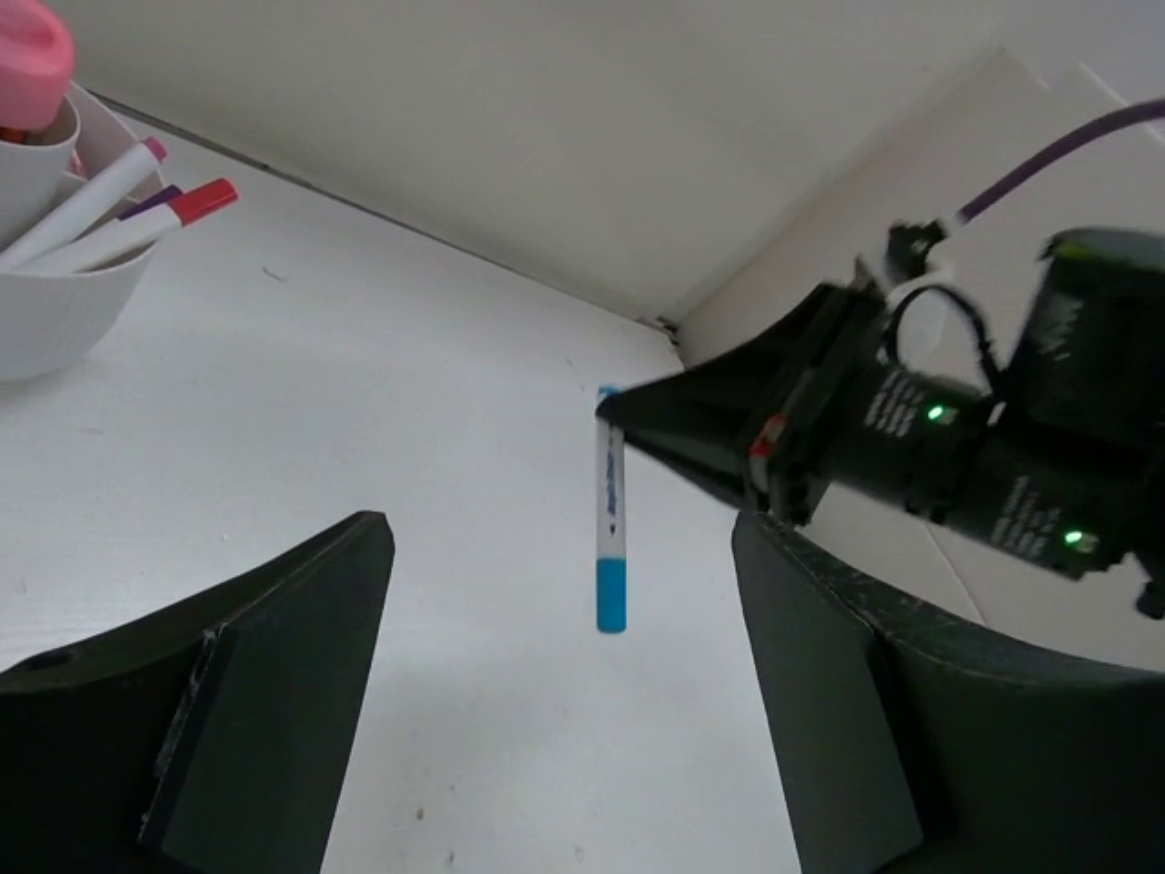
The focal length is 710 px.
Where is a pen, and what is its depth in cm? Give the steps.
Position in the image: (612, 510)
Endpoints: (610, 426), (610, 632)
Span in pixels = 632 - 426 = 206 px
True span ≈ 9.6 cm
Depth = focal length * true span / span in pixels = 710 * 9.6 / 206 = 33.1 cm
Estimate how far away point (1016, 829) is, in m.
0.06
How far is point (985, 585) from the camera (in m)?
0.77
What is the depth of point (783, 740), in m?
0.12
